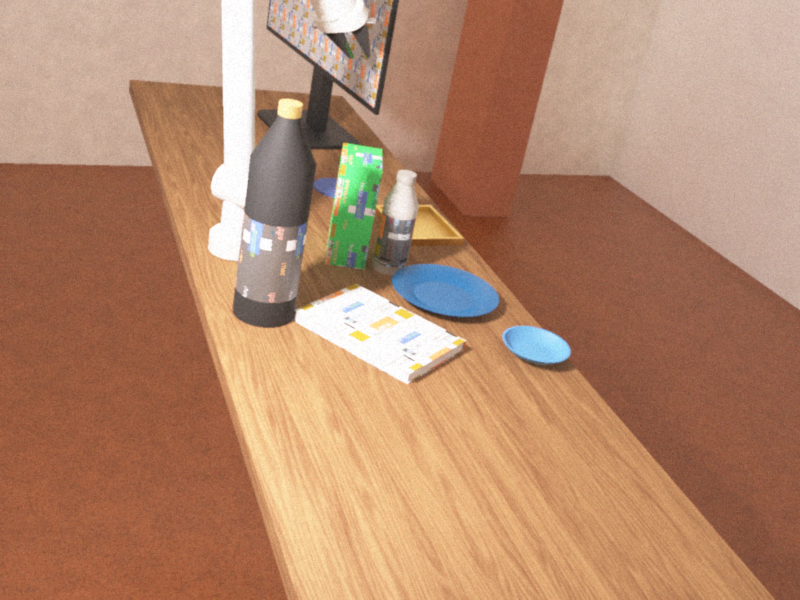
From where the picture was taken, the monitor at (333,66) is about one hundred ninety-eight centimetres away.
From the box at (354,206) to point (281,229) it is twenty-five centimetres.
The range from the camera to the box at (354,206) is one hundred fifty-two centimetres.
Between point (425,509) and the bottle at (396,225), the nearer to the camera turns out to be point (425,509).
In the depth comparison of point (171,339) and point (550,343), the closer one is point (550,343).
The depth of the bowl at (536,345) is one hundred forty-four centimetres.
Depth comparison of point (281,229) and point (525,591): the farther is point (281,229).
